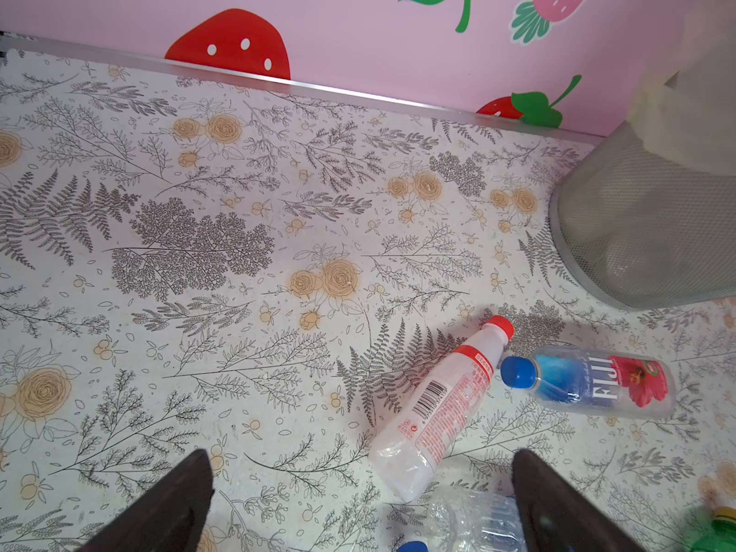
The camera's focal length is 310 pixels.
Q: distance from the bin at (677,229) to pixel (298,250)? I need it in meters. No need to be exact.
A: Approximately 0.38 m
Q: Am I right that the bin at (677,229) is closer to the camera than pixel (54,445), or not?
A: No
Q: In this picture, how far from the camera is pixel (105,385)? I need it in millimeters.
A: Approximately 273 mm
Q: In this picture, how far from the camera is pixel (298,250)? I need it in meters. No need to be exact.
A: Approximately 0.35 m
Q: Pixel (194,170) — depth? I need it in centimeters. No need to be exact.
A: Approximately 35 cm
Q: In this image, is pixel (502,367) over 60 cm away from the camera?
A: No
